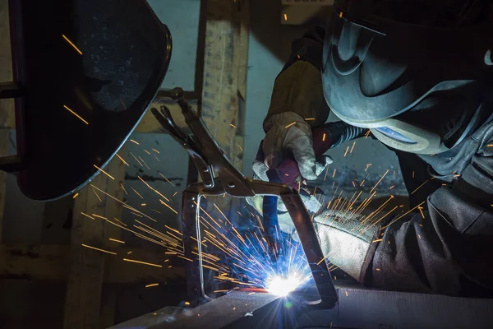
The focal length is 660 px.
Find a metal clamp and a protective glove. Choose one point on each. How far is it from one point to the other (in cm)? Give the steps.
Metal clamp: pixel (233, 188), depth: about 64.9 cm
Protective glove: pixel (293, 122), depth: about 85.8 cm
Difference across the image: about 10.9 cm
Depth difference = 85.8 - 64.9 = 20.9 cm
Straight-line distance = sqrt(difference across the image^2 + depth difference^2) = sqrt(10.9^2 + 20.9^2) = 23.6 cm
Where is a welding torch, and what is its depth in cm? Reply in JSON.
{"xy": [296, 178], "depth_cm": 80.8}
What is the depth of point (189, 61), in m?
1.039
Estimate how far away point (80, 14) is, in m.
0.614
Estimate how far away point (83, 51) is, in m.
0.623
